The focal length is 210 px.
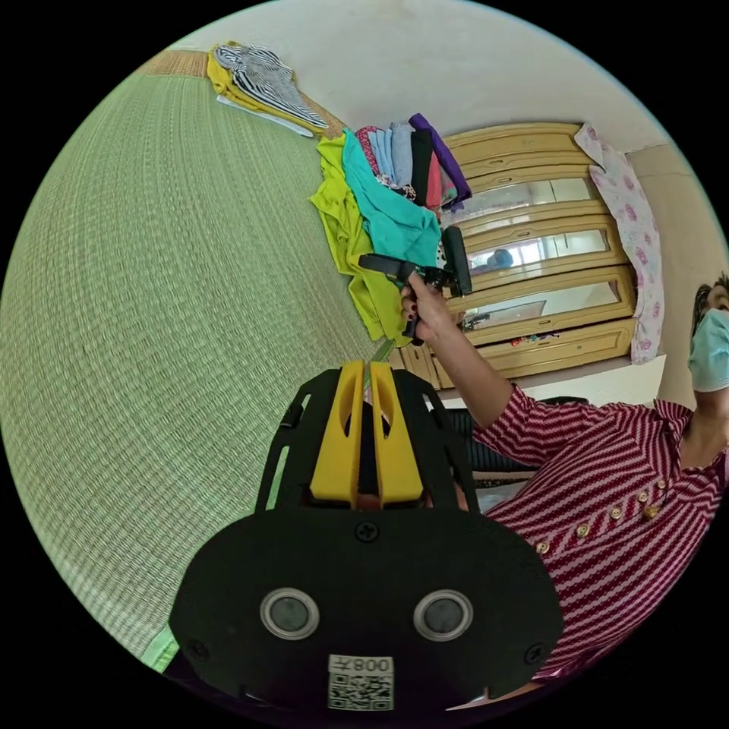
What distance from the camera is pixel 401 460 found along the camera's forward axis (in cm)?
7.1

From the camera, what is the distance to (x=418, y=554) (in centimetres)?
4.1

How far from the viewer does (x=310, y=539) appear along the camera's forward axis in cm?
4.4

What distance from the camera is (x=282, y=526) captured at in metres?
0.046

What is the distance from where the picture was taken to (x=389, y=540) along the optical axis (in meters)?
0.044

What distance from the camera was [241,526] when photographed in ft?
0.145

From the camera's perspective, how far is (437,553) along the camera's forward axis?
4.0cm

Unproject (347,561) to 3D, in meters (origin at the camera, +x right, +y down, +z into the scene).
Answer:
(-0.005, 0.047, 0.040)

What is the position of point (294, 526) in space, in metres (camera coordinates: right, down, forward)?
(-0.020, 0.042, 0.046)

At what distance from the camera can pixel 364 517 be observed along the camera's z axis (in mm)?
50

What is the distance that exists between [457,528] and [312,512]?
0.040m

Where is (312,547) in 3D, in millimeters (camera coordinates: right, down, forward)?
(-14, 45, 42)

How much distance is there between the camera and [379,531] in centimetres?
4.6
